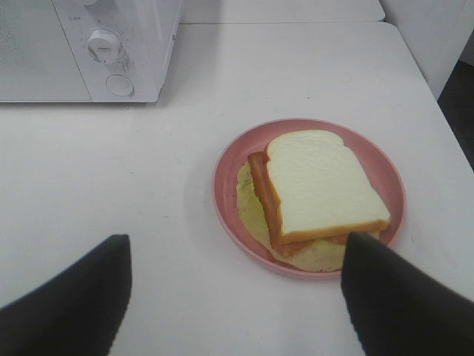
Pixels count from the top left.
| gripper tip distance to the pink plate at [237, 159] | 33.1 cm. |
